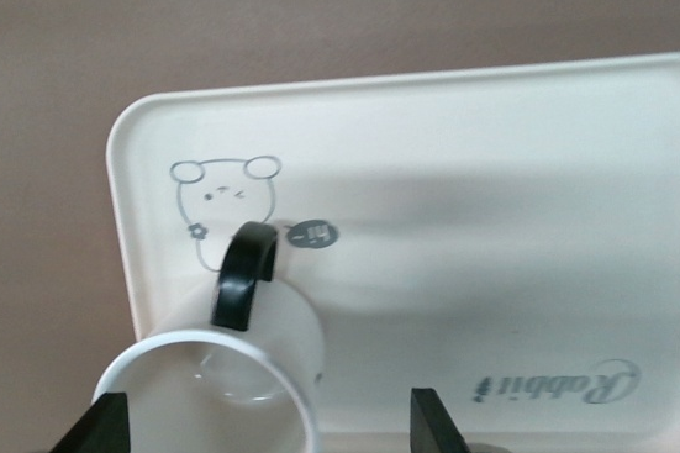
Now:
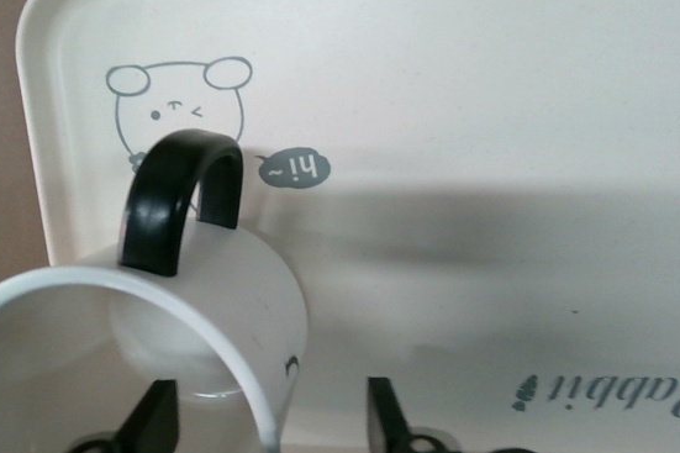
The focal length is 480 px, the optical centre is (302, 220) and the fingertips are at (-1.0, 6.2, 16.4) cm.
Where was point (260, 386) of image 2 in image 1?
[305, 401]
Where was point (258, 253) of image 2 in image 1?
[290, 299]
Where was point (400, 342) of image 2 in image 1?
[392, 356]
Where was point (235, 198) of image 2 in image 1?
[272, 259]
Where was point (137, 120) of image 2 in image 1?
[195, 200]
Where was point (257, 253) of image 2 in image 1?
[289, 299]
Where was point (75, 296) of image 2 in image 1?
[178, 347]
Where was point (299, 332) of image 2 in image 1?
[321, 354]
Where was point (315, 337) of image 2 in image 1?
[330, 354]
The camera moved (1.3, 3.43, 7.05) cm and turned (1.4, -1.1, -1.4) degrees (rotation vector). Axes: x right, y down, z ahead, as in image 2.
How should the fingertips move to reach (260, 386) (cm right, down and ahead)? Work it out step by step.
Match in image 1: (305, 401)
Lens distortion: small
Corrected for the turn = (305, 401) rotated by (-1.4, 1.1, 1.4) degrees = (310, 415)
Parallax in x = 310 − 260 = 50 px
Pixels from centre = 310 − 302 = 8 px
Depth = (focal length × move right − pixels from centre × move ahead) ÷ parallax = (480 × 1.3 − 8 × 7.05) ÷ 50 = (624 − 56.4) ÷ 50 = 567.6 ÷ 50 = 11.4 cm
Right of the camera = (x − centre x) × depth ÷ focal length = (260 − 302) × 11.4 ÷ 480 = -1.0 cm
Down from the camera = (y − centre y) × depth ÷ focal length = (386 − 220) × 11.4 ÷ 480 = 3.9 cm
Offset = (right, down, depth) − fingertips = (-1.0, 3.9, 11.4) − (-1.0, 6.2, 16.4) = (0.0, -2.3, -5.0) cm
Is that point where the fingertips would close? no
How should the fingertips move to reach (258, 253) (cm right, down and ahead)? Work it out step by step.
Match in image 1: (290, 299)
Lens distortion: small
Corrected for the turn = (290, 299) rotated by (-1.4, 1.1, 1.4) degrees = (297, 311)
Parallax in y = 311 − 253 = 58 px
Pixels from centre = 311 − 220 = 91 px
Depth = (focal length × move down − pixels from centre × move ahead) ÷ parallax = (480 × 3.43 − 91 × 7.05) ÷ 58 = (1646.4 − 641.55) ÷ 58 = 1004.85 ÷ 58 = 17.3 cm
Right of the camera = (x − centre x) × depth ÷ focal length = (258 − 302) × 17.3 ÷ 480 = -1.6 cm
Down from the camera = (y − centre y) × depth ÷ focal length = (253 − 220) × 17.3 ÷ 480 = 1.2 cm
Offset = (right, down, depth) − fingertips = (-1.6, 1.2, 17.3) − (-1.0, 6.2, 16.4) = (-0.6, -5.0, 0.9) cm
Is that point where the fingertips would close? no
